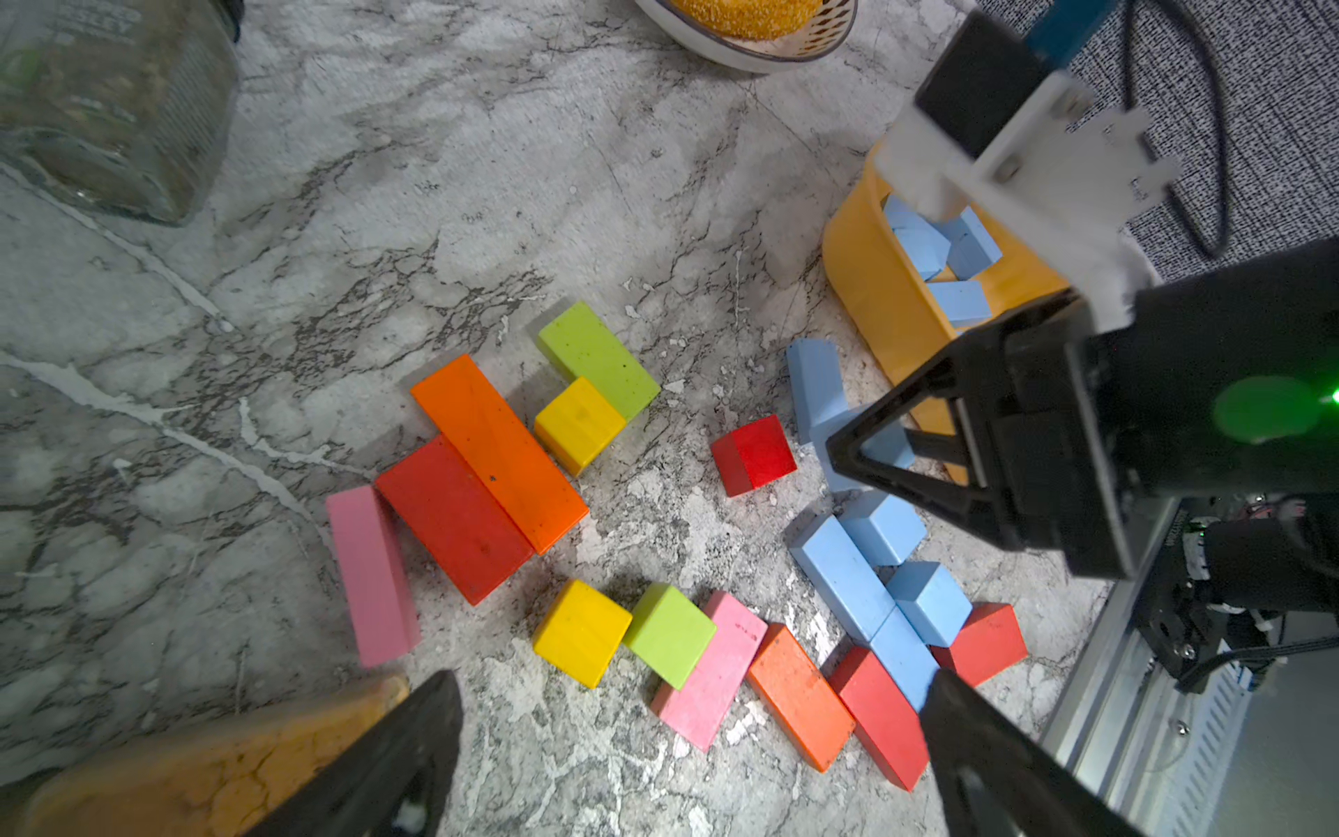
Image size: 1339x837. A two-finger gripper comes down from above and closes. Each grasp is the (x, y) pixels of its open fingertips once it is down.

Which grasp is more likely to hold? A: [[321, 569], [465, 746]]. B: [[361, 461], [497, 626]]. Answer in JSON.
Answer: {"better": "B", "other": "slips"}

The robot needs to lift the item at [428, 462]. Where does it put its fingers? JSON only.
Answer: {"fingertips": [[389, 675], [460, 437]]}

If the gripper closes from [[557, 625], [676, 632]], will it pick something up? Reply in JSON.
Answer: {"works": false, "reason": "too_narrow"}

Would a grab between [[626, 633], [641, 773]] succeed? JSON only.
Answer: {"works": false, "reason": "finger_hits_object"}

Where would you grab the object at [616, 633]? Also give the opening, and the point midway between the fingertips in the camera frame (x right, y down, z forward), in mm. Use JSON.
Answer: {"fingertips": [[611, 702], [626, 561]], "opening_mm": 55, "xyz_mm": [-29, 85, 210]}

